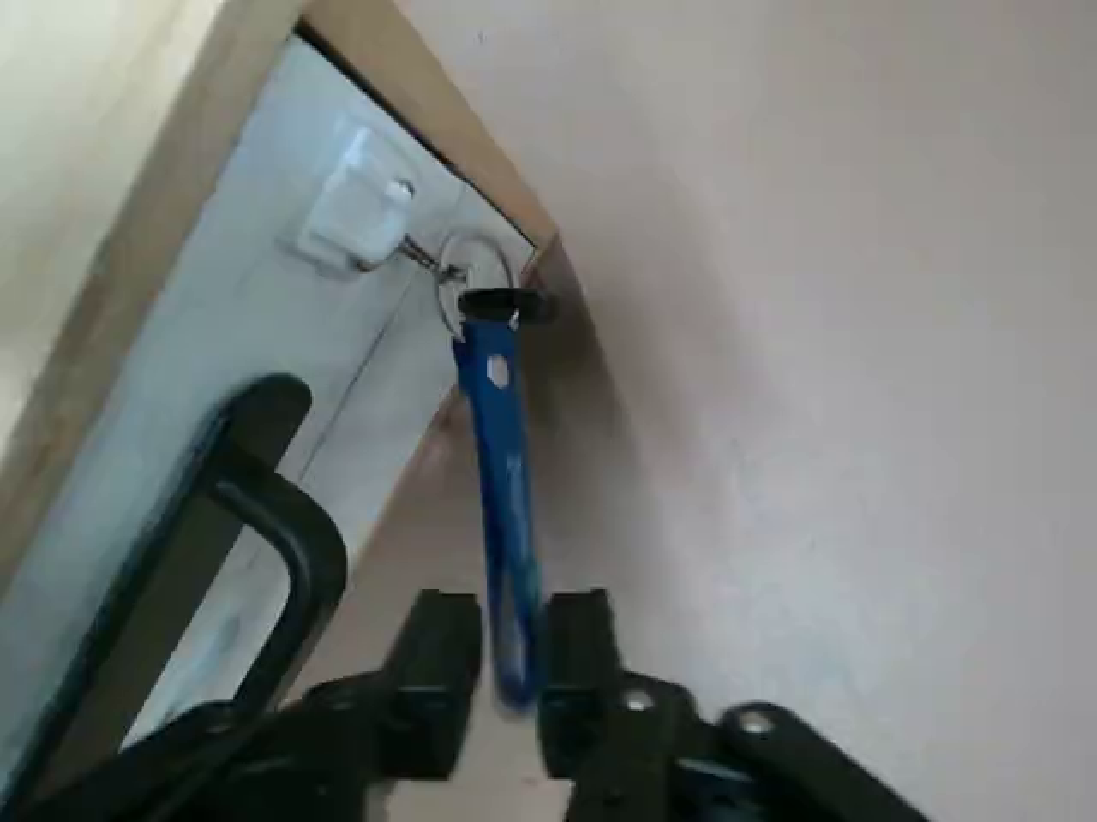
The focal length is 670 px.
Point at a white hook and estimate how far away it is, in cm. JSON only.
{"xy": [362, 213], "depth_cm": 11.9}
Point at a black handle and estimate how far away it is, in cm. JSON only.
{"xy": [259, 516], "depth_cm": 12.8}
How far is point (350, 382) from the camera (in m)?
0.17
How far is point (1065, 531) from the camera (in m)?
0.26
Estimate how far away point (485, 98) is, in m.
0.28
